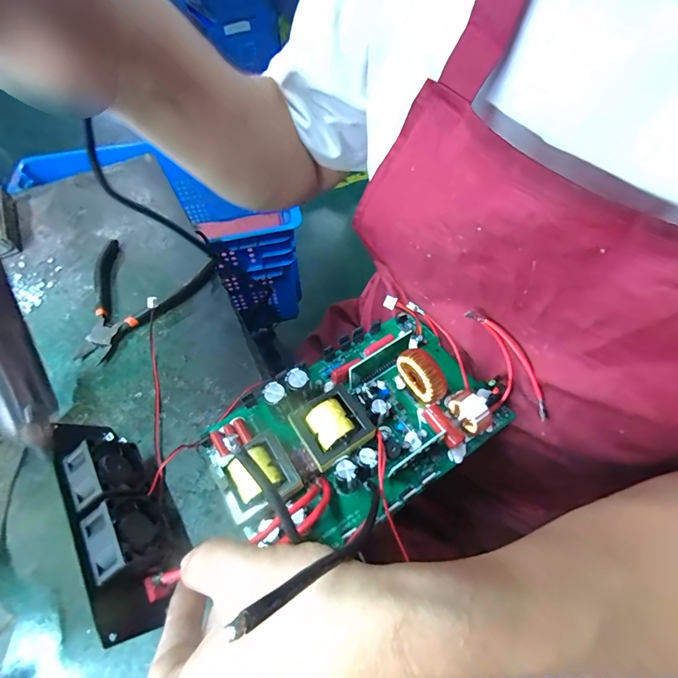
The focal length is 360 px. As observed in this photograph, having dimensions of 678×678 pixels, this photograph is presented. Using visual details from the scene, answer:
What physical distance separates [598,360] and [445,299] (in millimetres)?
102

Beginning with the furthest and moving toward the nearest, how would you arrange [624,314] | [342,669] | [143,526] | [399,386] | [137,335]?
[137,335] > [399,386] > [143,526] > [624,314] > [342,669]

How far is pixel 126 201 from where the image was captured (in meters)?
0.266

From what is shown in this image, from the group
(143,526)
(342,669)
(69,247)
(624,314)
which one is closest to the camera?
(342,669)

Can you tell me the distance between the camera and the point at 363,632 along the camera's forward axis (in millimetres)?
134

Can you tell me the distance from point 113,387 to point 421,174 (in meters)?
0.297

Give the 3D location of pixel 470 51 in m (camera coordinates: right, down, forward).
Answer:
(0.068, -0.148, 0.188)

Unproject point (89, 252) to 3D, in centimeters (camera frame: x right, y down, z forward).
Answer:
(-28.1, -9.7, 41.0)

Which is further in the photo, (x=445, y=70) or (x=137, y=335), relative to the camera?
(x=137, y=335)

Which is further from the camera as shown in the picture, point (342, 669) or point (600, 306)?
point (600, 306)

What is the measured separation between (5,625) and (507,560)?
275mm

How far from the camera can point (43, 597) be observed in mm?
234

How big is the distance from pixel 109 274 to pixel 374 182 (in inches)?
11.84

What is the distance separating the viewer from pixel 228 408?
29.8 cm

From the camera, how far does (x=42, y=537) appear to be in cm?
25.7

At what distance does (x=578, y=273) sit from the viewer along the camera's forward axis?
0.179 metres

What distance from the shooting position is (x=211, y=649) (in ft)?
0.483

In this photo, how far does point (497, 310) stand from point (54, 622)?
34.4cm

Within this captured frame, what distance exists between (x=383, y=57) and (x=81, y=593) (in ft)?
1.309

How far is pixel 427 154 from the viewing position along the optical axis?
0.708 ft

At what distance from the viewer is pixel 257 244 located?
715mm

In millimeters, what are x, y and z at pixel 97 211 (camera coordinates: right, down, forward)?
(-297, -157, 447)

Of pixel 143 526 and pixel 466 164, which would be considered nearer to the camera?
pixel 466 164
